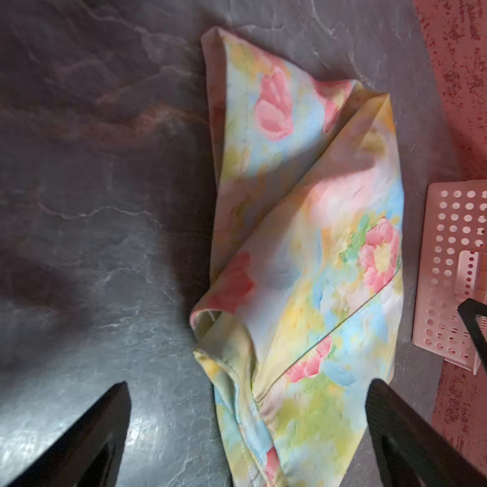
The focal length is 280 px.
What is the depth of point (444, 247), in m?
0.395
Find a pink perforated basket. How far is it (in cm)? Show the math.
Location: (469, 216)
Edge pixels: (448, 361), (474, 180)
Apparent size = sqrt((474 - 448)**2 + (361 - 180)**2) = 183 px
Real size ~ 24.2 cm
Distance = focal length * real size / apparent size = 280 * 24.2 / 183 = 37.0 cm
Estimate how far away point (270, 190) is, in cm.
15.1
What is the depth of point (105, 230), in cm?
11.1
